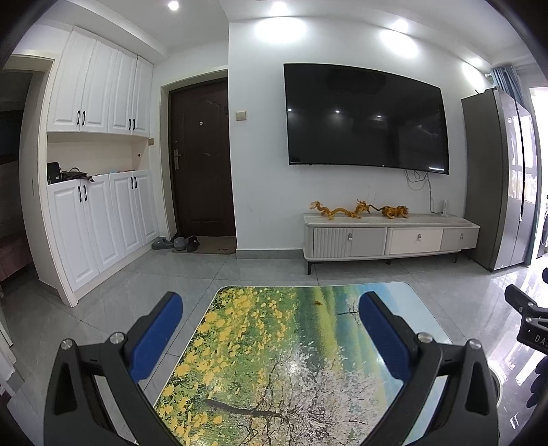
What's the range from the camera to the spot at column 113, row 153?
Roughly 1.70 m.
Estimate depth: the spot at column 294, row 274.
Roughly 1.62 m from the viewpoint.
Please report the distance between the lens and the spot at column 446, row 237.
1.39 m, roughly.
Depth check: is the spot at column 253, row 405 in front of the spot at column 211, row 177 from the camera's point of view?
yes
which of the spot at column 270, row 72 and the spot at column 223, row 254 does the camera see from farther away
The spot at column 223, row 254, I'd say.
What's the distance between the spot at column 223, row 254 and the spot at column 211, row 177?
About 0.94 m apart.
